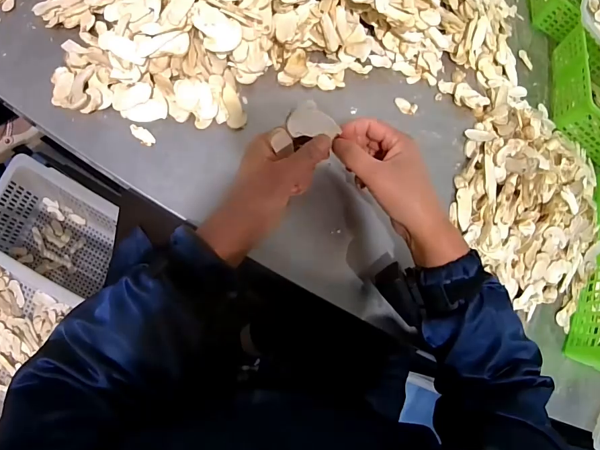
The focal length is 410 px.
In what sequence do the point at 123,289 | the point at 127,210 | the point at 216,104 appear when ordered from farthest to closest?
the point at 127,210, the point at 216,104, the point at 123,289

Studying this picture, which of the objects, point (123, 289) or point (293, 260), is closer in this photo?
point (123, 289)

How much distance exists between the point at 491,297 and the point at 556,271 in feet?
0.74

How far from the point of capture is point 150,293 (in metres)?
0.34

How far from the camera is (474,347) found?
355mm

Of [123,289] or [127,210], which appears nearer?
[123,289]

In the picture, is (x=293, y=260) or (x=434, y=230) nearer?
(x=434, y=230)

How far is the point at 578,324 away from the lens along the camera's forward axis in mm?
519

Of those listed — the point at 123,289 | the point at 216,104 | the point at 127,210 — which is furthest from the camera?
the point at 127,210

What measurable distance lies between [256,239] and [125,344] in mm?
162

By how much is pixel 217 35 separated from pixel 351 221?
0.832ft

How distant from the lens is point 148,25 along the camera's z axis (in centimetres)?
37.8

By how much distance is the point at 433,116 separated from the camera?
0.53 m

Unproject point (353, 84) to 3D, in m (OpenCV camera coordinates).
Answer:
(0.071, -0.176, 0.500)

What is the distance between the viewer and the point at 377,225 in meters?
0.47

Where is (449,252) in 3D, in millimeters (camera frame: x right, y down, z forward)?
(136, 28, 358)

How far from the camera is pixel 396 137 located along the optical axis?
377 millimetres

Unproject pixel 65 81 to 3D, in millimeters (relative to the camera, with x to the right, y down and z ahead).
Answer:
(-268, -160, 395)

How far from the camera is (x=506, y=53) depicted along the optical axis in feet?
1.83

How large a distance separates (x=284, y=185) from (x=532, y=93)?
0.50 metres

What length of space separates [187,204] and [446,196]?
1.052 feet

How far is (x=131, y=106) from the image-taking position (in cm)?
41.1

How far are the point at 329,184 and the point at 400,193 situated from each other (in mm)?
120
